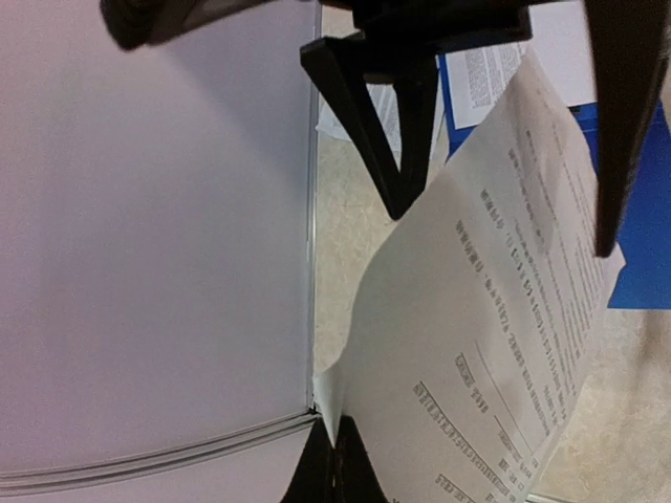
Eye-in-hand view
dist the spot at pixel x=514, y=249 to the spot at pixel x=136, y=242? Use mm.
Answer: 569 mm.
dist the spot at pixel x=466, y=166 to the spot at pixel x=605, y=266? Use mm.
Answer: 150 mm.
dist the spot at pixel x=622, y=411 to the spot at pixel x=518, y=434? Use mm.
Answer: 342 mm.
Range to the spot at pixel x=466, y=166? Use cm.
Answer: 10.4 cm.
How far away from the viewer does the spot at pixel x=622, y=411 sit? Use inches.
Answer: 12.0 in.
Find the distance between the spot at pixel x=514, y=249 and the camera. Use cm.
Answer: 11.8 cm.
